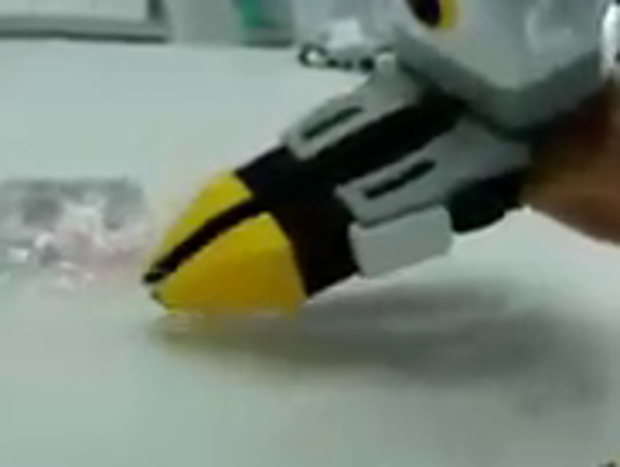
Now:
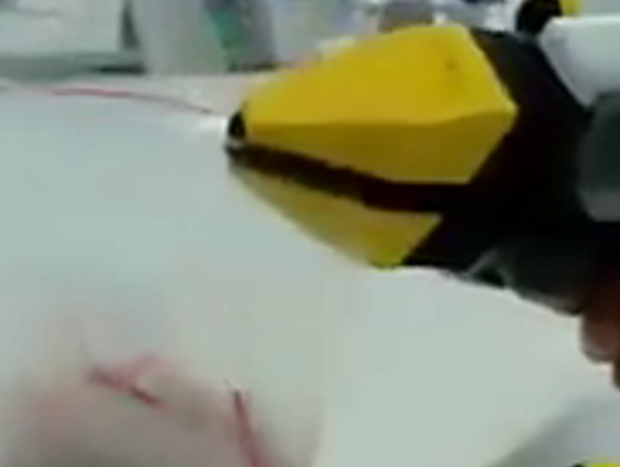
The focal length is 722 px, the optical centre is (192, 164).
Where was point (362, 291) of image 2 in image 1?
hidden
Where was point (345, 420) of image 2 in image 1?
hidden
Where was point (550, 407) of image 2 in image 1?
[443, 264]
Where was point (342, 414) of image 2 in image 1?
hidden
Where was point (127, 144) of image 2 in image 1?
[148, 87]
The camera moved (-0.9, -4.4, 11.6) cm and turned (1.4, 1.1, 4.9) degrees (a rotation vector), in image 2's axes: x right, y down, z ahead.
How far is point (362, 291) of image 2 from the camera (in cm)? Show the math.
In image 1: hidden, so can't triangulate
Estimated depth ≈ 35.8 cm
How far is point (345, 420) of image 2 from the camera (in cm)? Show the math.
In image 1: hidden, so can't triangulate
Estimated depth ≈ 24.1 cm
